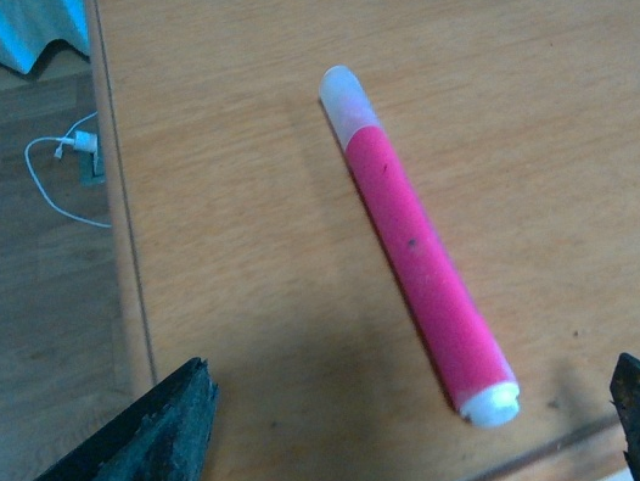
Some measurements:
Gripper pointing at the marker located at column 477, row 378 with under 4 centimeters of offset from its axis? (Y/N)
Y.
